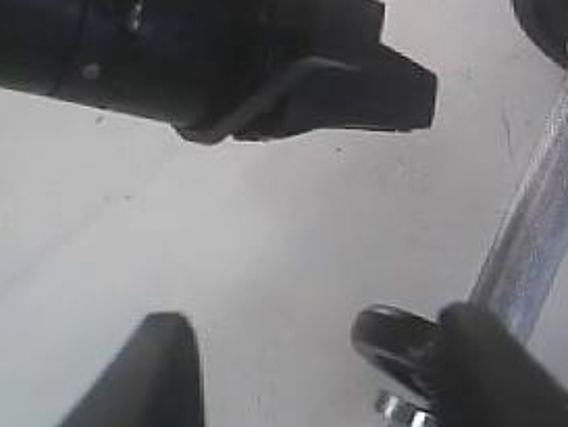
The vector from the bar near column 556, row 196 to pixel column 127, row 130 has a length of 0.241 metres.
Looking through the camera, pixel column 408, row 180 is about 0.452 metres away.
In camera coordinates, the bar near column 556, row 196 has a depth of 0.337 metres.
